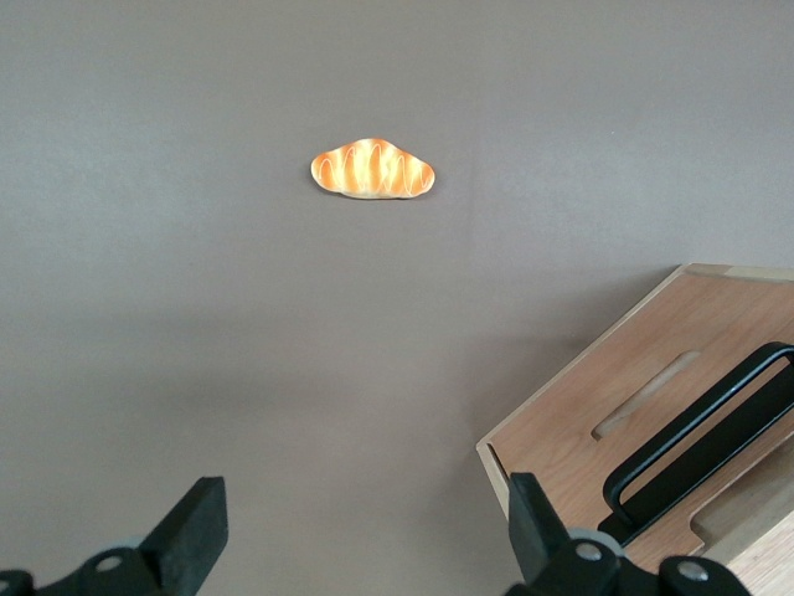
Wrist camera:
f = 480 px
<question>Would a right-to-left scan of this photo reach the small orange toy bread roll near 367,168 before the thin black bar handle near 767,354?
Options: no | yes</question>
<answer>no</answer>
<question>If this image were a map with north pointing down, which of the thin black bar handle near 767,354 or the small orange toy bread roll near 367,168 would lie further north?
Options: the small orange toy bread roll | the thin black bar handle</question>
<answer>the thin black bar handle</answer>
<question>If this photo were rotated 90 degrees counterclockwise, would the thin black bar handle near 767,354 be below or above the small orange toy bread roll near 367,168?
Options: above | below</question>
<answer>above</answer>
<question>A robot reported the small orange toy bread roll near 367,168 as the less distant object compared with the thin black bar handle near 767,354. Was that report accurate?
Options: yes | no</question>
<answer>no</answer>
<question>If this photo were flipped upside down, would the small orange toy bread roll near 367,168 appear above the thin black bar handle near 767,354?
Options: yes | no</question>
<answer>no</answer>
